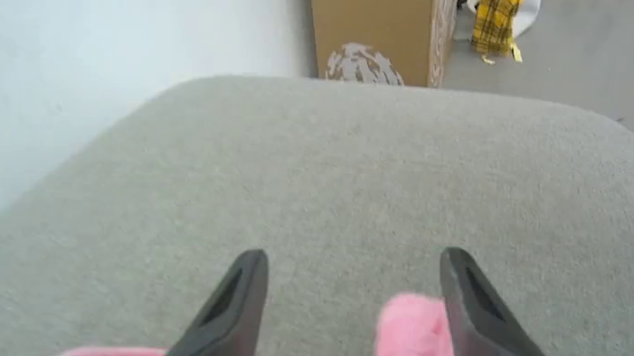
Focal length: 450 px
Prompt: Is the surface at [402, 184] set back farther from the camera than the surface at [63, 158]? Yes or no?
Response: no

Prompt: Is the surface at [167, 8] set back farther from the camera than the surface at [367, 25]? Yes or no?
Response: no

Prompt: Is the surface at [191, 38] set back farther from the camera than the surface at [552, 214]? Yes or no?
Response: yes

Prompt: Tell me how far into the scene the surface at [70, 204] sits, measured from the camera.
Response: 14.0 inches

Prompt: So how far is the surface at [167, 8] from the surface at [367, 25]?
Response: 18.5 inches

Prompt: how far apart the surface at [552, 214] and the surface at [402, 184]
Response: 4.1 inches

